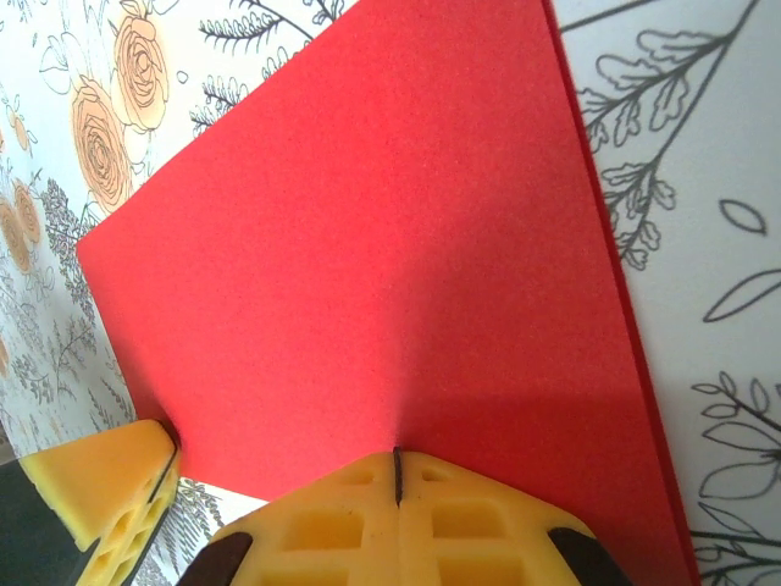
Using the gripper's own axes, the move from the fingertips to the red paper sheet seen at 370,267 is 0.5 cm left, 4.0 cm up and 0.8 cm forward.
